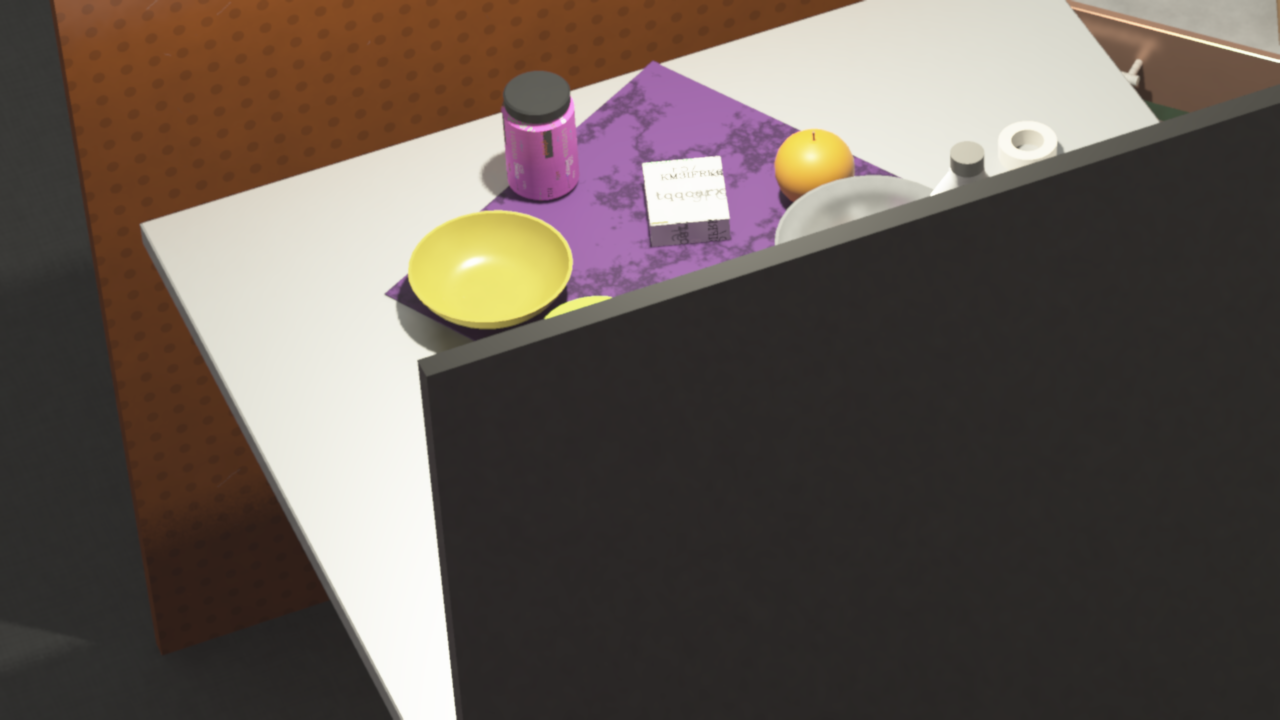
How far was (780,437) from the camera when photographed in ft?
13.000

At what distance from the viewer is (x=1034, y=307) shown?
13.068ft

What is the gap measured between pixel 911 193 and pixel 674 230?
0.226 m

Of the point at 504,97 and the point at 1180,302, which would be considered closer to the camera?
the point at 1180,302

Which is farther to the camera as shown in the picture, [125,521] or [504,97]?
[125,521]

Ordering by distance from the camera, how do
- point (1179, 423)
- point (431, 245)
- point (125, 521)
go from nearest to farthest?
point (1179, 423) → point (431, 245) → point (125, 521)

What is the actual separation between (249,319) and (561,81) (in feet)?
1.222

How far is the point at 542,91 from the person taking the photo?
4.744 m

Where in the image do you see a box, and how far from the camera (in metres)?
(686,201), 4.747 metres

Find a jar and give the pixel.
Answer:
(540, 136)

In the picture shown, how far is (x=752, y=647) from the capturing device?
4.111 metres

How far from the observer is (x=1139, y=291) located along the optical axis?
13.190 feet

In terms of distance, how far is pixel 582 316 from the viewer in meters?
3.803

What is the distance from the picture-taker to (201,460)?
529.2 centimetres

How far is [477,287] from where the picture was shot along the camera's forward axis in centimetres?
471.0

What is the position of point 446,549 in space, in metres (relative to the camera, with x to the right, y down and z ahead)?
(-0.150, 0.147, 3.893)

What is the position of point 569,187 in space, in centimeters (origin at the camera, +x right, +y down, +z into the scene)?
(-6.7, -16.5, 479.7)

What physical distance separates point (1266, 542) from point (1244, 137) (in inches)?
18.76

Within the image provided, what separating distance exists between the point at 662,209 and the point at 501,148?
207 mm
